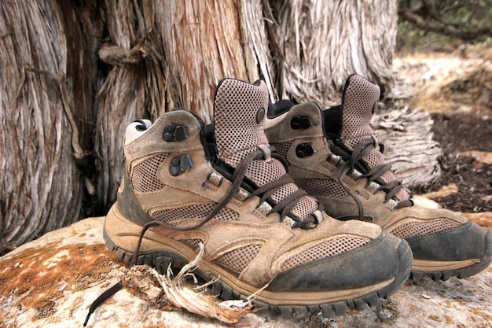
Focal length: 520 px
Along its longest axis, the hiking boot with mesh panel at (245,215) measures 287 mm.
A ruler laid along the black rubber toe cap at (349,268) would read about 129 mm.
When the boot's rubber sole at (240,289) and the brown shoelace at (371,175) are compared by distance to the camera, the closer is the boot's rubber sole.
